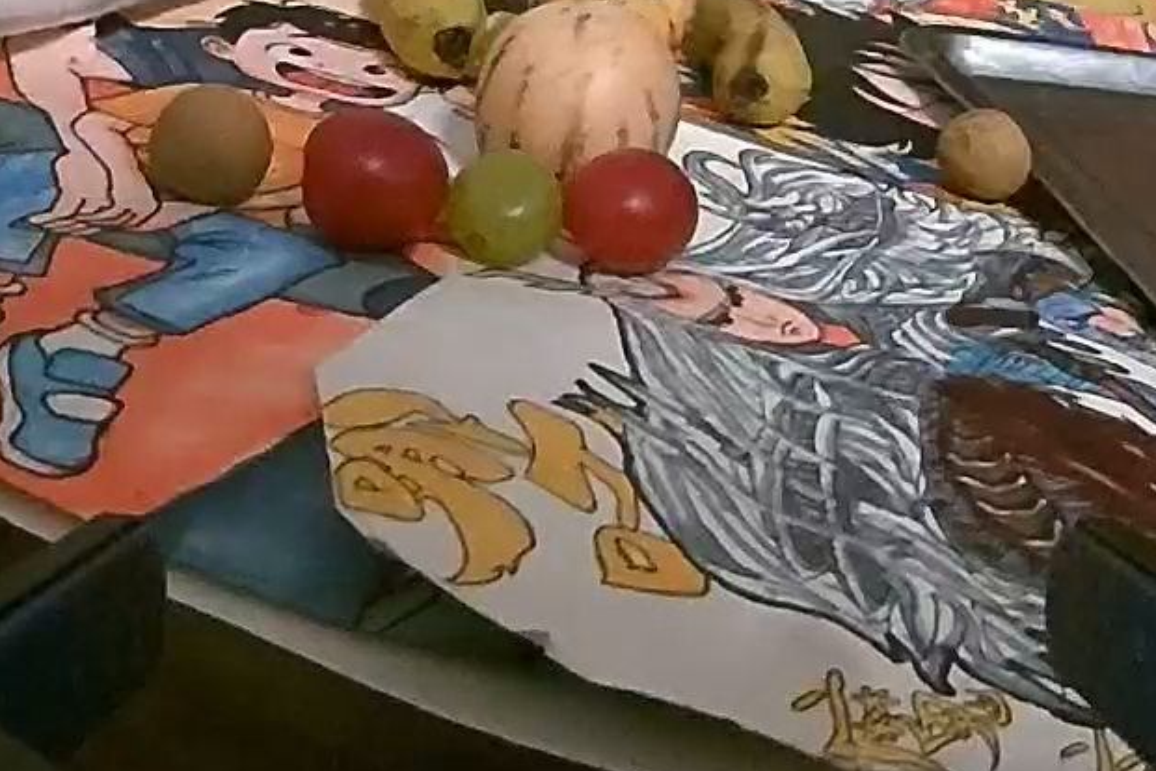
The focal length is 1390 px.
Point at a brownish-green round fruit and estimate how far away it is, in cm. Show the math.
Pixel: (203, 142)
Opposite edges: (196, 203), (223, 86)
Size in the image = √((223 - 196)² + (203 - 86)²) = 120 px
Physical size ≈ 2.7 cm
Distance from the camera = focal length × physical size / size in the image = 1390 × 2.7 / 120 = 31.3 cm
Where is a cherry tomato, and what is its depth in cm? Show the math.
Pixel: (628, 209)
Opposite edges: (563, 210), (697, 210)
Size in the image = 697 - 563 = 134 px
Physical size ≈ 3.0 cm
Distance from the camera = focal length × physical size / size in the image = 1390 × 3.0 / 134 = 31.1 cm
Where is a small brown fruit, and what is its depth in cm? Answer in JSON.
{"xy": [980, 151], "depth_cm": 38.9}
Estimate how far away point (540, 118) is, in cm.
32.6
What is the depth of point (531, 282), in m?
0.30
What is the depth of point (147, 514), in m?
0.20
